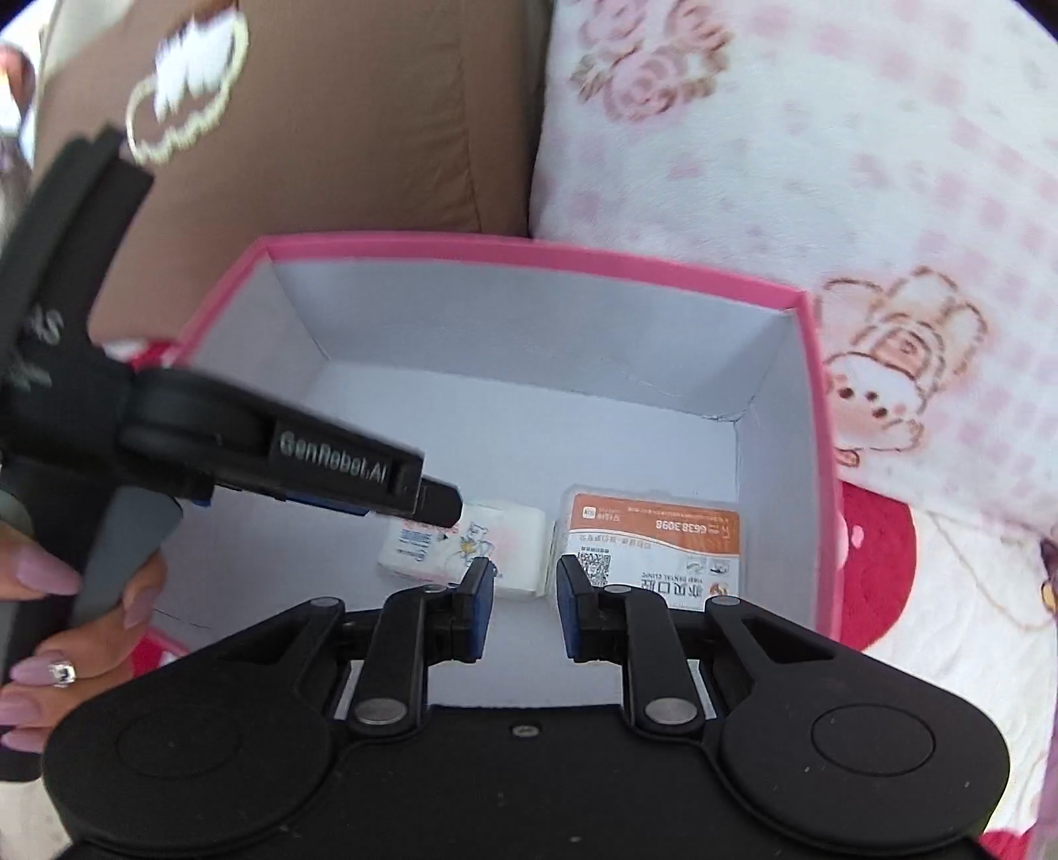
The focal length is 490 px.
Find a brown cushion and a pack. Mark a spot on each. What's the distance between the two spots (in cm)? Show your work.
Brown cushion: at (297, 132), depth ≈ 19.1 cm
Pack: at (502, 549), depth ≈ 23.0 cm
Gap across the image ≈ 23.3 cm
Depth gap = 23.0 - 19.1 = 3.9 cm
Total distance = sqrt(gap across the image^2 + depth gap^2) = sqrt(23.3^2 + 3.9^2) = 23.6 cm
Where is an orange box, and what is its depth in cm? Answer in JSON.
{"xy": [654, 549], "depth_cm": 21.2}
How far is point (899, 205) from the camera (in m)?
0.138
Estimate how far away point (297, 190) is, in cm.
21.5
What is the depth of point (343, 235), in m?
0.223
